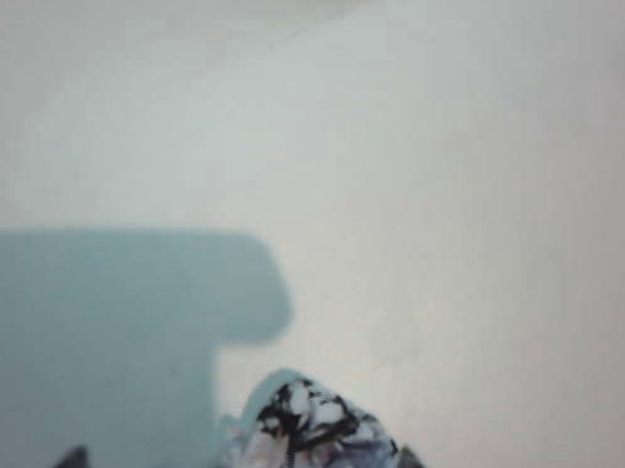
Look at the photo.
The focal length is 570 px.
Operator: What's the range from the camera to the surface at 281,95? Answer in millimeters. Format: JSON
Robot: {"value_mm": 143}
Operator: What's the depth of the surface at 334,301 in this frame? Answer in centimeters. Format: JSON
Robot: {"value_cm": 13.5}
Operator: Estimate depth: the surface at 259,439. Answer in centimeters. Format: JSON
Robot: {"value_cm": 11.4}
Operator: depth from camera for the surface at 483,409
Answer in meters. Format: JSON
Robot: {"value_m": 0.134}
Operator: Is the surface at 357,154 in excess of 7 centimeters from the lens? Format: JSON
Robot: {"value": true}
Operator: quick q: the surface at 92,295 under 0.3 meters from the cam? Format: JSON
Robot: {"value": true}
